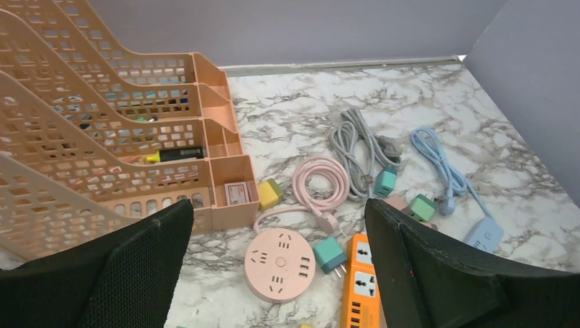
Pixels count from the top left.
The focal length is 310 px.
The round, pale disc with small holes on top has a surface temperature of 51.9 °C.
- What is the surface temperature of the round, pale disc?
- 51.9 °C
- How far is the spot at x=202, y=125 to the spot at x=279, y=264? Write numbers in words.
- Twenty-five centimetres.
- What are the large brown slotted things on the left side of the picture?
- Plastic storage bins
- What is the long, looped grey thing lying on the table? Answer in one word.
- Cable
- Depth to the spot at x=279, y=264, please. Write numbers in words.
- Forty-seven centimetres.
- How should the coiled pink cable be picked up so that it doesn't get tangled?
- Gently, keeping the coil together
